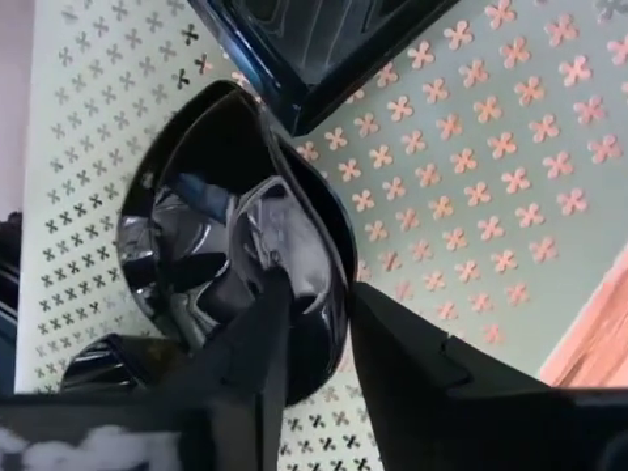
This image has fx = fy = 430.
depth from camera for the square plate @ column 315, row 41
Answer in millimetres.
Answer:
About 122 mm
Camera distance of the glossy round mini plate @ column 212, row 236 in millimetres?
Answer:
About 124 mm
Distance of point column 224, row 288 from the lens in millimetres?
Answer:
About 125 mm
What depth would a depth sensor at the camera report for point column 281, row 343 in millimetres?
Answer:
About 83 mm
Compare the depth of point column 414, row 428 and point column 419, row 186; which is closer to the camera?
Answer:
Point column 414, row 428
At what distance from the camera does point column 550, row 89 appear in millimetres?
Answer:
About 120 mm
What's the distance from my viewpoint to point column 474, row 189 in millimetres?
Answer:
About 134 mm
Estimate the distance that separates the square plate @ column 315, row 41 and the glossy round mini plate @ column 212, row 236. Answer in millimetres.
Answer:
About 64 mm
